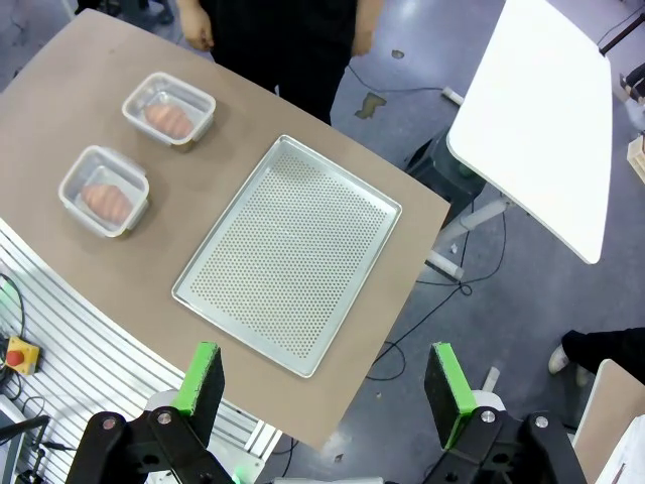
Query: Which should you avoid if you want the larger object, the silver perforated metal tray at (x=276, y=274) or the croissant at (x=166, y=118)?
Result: the croissant
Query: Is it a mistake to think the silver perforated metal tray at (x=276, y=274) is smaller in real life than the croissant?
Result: yes
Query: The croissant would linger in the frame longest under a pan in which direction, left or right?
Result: left
